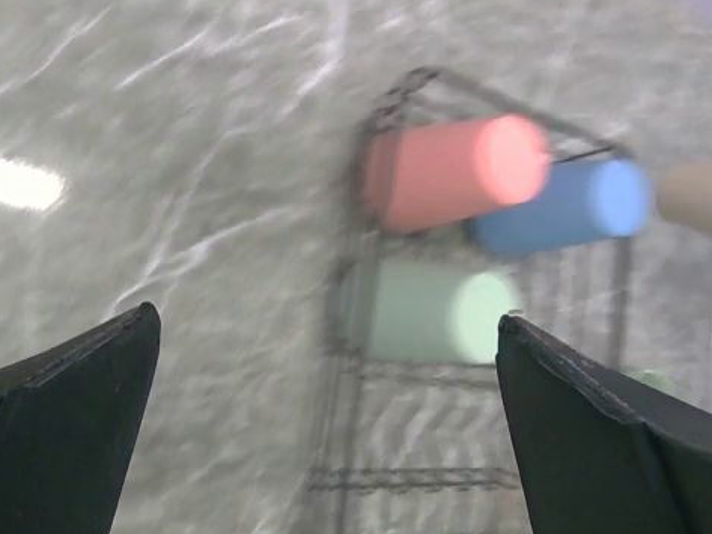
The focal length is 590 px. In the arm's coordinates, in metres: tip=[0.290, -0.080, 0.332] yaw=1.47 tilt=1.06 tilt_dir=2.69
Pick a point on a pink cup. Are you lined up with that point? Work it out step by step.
Pink cup: at (450, 172)
Going straight down, the gripper lands at: (112, 307)
Error right in the picture ≈ 0.191 m
Error up in the picture ≈ 0.096 m
Picture right, in the arm's axes = (cos(yaw), sin(yaw)) = (cos(1.47), sin(1.47)) = (0.101, 0.995)
Picture up, in the arm's axes = (-sin(yaw), cos(yaw)) = (-0.995, 0.101)
Move = error right · picture right + error up · picture up = 0.191 · (0.101, 0.995) + 0.096 · (-0.995, 0.101) = (-0.076, 0.200) m
New position = tip + move = (0.290, -0.080) + (-0.076, 0.200) = (0.214, 0.120) m
Length of the move = √((-0.076)² + 0.200²) = 0.214 m
Lined up (within 0.02 m)? 0.214 ≥ 0.02, so no
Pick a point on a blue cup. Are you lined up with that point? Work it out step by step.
Blue cup: at (590, 199)
Going straight down, the gripper lands at: (112, 307)
Error right in the picture ≈ 0.306 m
Error up in the picture ≈ 0.085 m
Picture right, in the arm's axes = (cos(yaw), sin(yaw)) = (cos(1.47), sin(1.47)) = (0.101, 0.995)
Picture up, in the arm's axes = (-sin(yaw), cos(yaw)) = (-0.995, 0.101)
Move = error right · picture right + error up · picture up = 0.306 · (0.101, 0.995) + 0.085 · (-0.995, 0.101) = (-0.054, 0.313) m
New position = tip + move = (0.290, -0.080) + (-0.054, 0.313) = (0.236, 0.233) m
Length of the move = √((-0.054)² + 0.313²) = 0.318 m
Lined up (within 0.02 m)? 0.318 ≥ 0.02, so no
